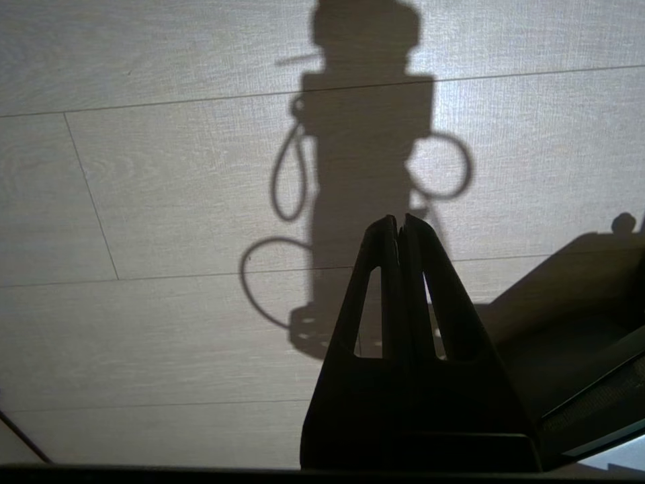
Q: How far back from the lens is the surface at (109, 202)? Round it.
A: I'd estimate 51 cm.
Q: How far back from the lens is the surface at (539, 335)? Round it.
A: I'd estimate 49 cm.
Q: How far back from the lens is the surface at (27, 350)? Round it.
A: I'd estimate 61 cm.
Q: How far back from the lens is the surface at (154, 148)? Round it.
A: I'd estimate 48 cm.
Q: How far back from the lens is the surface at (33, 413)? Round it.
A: I'd estimate 66 cm.
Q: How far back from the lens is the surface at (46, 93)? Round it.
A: I'd estimate 47 cm.
